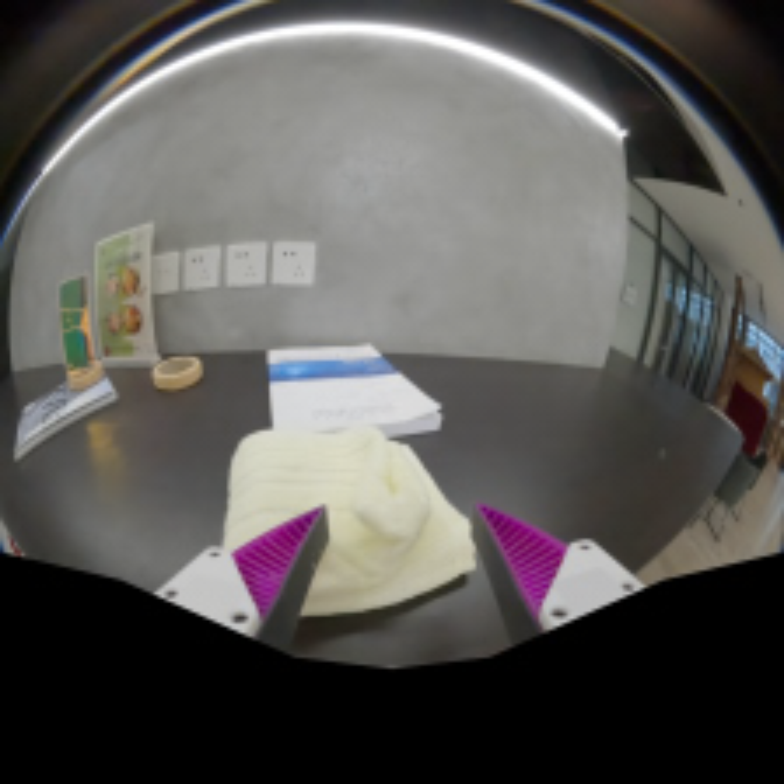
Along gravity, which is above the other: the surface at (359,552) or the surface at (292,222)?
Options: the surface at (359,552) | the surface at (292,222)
the surface at (292,222)
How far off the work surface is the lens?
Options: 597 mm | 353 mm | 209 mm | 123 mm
209 mm
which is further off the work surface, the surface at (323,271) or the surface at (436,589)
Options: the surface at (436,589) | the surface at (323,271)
the surface at (323,271)
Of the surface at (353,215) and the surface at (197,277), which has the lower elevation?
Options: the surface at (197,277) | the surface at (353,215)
the surface at (197,277)
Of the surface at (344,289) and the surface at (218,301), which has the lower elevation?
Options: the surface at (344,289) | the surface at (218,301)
the surface at (218,301)
